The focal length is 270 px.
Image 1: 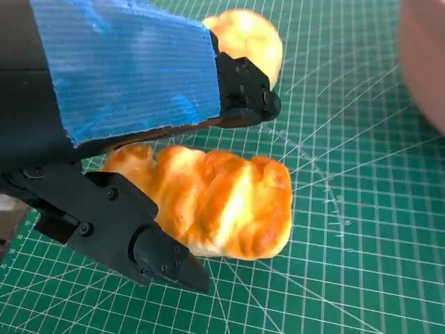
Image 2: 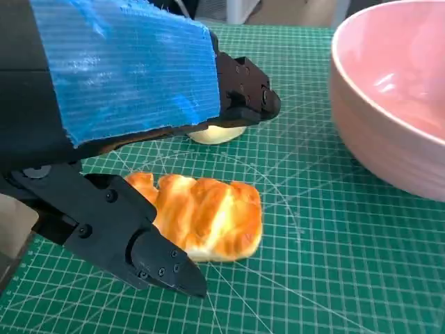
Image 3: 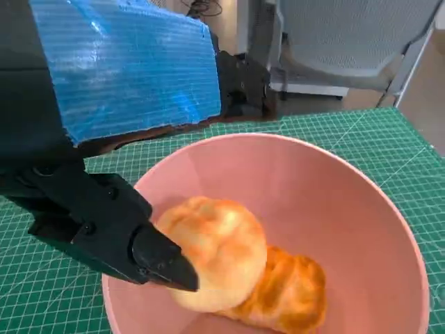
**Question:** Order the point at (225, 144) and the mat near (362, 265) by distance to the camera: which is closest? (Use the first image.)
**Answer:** mat near (362, 265)

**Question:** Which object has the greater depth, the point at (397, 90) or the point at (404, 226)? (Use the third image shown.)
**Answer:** point at (397, 90)

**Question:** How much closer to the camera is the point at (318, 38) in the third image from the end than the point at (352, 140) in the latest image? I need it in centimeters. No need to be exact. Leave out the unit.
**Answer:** 13

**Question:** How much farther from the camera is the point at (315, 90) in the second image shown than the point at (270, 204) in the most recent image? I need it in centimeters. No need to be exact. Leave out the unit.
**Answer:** 6

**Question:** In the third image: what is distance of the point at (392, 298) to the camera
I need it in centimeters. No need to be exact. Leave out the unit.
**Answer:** 18

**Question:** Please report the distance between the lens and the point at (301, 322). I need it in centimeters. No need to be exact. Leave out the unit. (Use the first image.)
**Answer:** 14

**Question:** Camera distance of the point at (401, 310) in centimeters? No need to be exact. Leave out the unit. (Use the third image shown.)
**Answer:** 17

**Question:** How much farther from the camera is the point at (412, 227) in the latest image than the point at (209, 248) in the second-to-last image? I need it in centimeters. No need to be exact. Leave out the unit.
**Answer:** 10

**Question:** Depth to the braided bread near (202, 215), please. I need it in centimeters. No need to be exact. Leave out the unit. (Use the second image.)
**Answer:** 18

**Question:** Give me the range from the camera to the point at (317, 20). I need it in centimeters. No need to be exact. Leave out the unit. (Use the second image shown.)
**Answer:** 148

